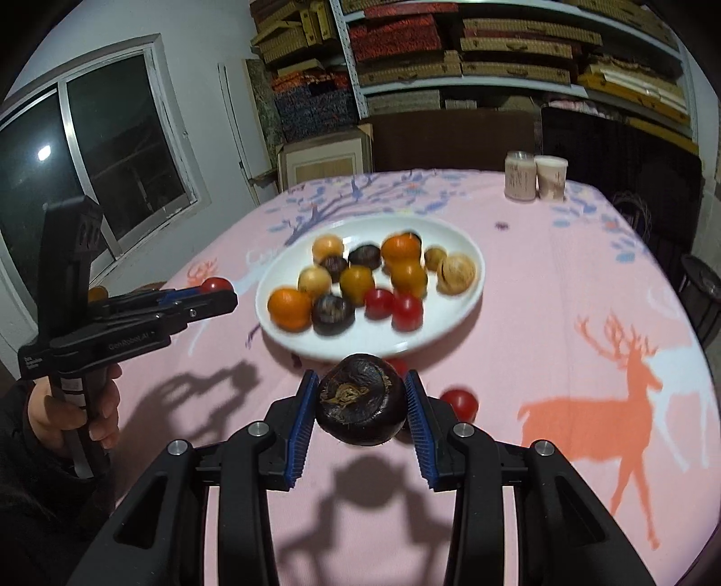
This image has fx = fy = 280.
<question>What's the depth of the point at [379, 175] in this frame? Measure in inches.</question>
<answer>26.9</answer>
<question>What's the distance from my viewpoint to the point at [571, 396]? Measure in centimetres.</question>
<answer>17.0</answer>
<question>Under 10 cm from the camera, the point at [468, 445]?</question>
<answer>yes</answer>
